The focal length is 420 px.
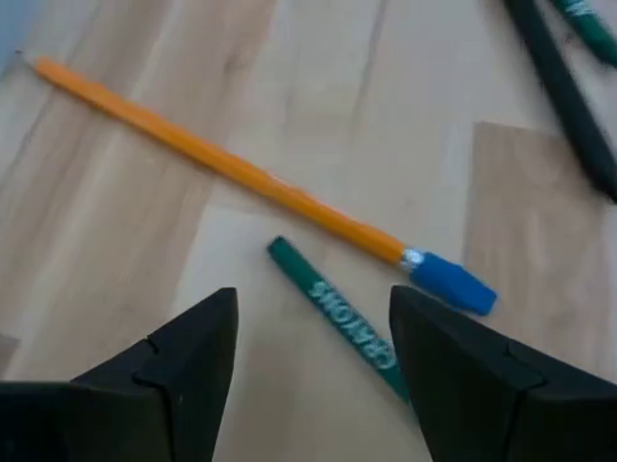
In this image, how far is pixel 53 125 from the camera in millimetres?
154

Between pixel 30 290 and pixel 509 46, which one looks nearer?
pixel 30 290

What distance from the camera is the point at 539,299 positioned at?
13.5cm

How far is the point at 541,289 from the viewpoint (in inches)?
5.39

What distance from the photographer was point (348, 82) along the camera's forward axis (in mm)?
166

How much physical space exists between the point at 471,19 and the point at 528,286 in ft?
0.38

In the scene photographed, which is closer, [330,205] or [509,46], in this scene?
[330,205]

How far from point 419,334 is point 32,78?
176mm

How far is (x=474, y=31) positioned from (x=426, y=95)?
0.04 meters

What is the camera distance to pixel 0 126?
153 mm

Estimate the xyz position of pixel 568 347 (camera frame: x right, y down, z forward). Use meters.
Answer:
(0.078, 0.035, 0.130)

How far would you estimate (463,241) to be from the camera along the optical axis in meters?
0.14

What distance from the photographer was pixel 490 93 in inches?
6.55

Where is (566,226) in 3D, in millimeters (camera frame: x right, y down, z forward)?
(86, -1, 145)

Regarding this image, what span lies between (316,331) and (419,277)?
36 mm

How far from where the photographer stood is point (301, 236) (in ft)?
0.46

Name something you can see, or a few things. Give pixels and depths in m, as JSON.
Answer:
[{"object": "crayon", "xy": [338, 318], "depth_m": 0.124}]

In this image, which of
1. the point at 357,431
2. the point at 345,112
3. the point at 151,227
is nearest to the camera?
the point at 357,431
